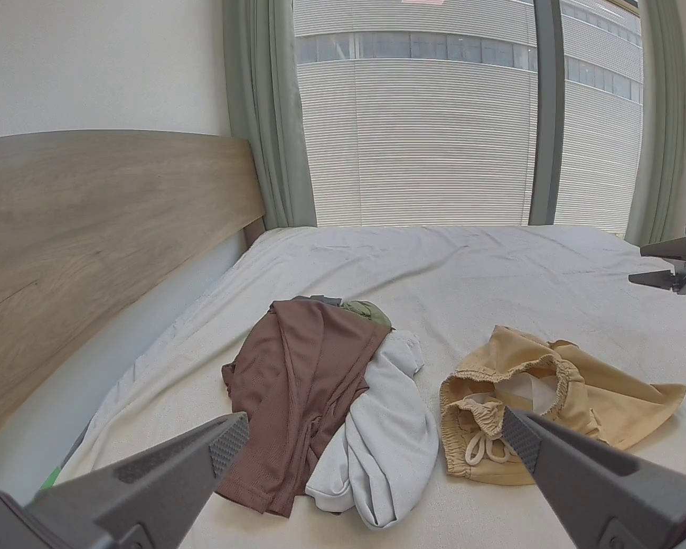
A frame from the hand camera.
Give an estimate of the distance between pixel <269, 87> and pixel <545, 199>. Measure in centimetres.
158.7 cm
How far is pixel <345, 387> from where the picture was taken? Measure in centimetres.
38.5 cm
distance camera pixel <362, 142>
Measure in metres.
1.355 m
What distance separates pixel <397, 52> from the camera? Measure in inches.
46.1 in
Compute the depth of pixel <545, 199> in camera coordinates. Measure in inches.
51.4 in
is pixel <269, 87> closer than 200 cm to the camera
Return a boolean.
true
